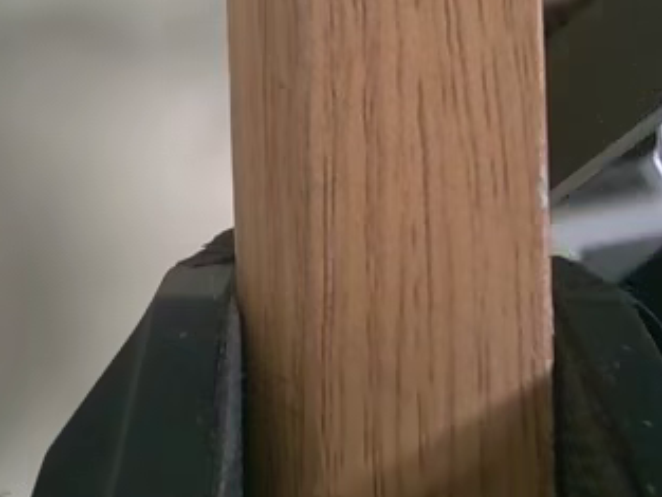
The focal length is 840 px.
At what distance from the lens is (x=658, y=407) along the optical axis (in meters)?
0.069

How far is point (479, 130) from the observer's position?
0.258ft

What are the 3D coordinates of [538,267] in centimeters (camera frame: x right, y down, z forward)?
(1.9, 0.2, 7.7)

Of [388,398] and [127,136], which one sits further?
[127,136]

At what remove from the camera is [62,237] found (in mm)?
241

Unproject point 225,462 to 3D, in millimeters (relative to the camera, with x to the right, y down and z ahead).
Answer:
(-8, 17, 66)

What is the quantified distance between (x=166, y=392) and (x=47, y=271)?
17.7 centimetres

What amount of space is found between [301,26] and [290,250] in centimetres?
2.2

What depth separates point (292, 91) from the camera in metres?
0.079

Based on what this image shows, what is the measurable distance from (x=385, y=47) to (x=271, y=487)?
0.141 ft

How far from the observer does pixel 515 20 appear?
0.264 ft

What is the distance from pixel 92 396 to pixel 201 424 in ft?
0.035

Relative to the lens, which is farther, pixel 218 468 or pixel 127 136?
pixel 127 136

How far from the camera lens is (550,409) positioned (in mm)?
76

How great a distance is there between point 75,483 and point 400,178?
0.125 ft

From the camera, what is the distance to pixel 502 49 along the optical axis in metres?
0.080

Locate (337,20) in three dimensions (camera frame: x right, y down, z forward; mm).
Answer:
(1, -22, 79)

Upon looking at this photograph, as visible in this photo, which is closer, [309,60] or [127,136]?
[309,60]

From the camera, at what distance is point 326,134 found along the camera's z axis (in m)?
0.078

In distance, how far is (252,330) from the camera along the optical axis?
81 millimetres

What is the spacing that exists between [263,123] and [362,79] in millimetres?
11
